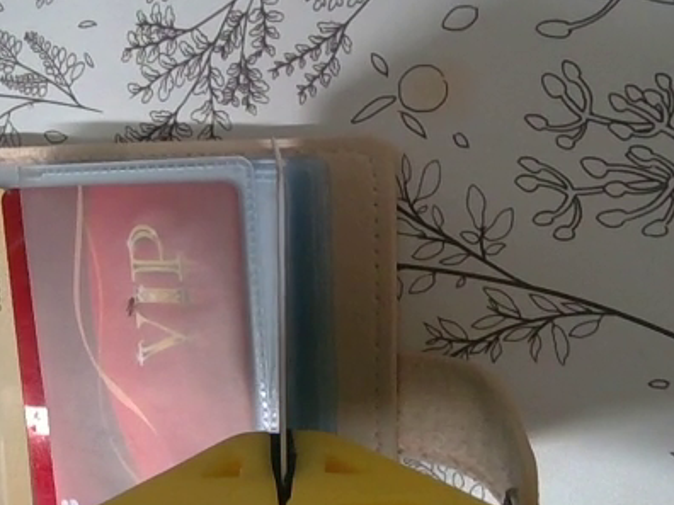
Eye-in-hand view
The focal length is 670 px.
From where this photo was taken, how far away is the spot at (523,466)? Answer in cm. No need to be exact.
around 12 centimetres
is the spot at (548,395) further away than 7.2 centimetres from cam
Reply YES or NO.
YES
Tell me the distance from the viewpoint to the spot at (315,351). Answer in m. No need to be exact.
around 0.13 metres
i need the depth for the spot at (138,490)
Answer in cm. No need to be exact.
around 7 centimetres
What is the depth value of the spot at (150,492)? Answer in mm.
around 73 millimetres
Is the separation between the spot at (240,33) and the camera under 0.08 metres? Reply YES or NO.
NO
